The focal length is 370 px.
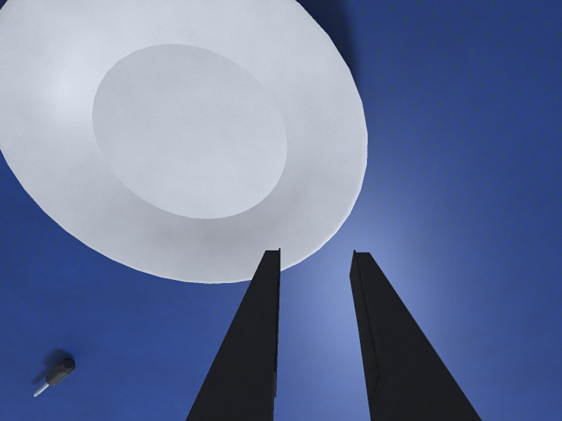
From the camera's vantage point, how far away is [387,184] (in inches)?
8.84

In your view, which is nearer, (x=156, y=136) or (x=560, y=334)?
(x=156, y=136)

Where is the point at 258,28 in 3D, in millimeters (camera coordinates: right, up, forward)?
(-10, 78, 160)

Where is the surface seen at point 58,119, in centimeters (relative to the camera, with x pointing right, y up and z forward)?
(-11.8, 4.8, 19.7)

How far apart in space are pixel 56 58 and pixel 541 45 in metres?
0.225

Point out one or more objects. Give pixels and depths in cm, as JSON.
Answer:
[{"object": "screwdriver", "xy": [58, 373], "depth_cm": 36.6}, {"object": "plate", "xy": [182, 129], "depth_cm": 20.4}]

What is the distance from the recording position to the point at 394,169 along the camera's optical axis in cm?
21.8

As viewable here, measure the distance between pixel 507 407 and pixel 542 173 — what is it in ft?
1.002

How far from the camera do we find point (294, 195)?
222 millimetres

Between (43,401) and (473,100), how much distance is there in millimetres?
540

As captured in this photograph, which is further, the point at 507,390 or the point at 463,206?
the point at 507,390

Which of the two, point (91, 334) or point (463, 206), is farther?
point (91, 334)

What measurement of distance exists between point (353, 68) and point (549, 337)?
0.954 ft

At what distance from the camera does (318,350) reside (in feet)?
1.127

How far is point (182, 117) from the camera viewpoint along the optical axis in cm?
19.9

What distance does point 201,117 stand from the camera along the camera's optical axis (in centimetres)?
19.9

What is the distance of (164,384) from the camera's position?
402mm

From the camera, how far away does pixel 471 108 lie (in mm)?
193
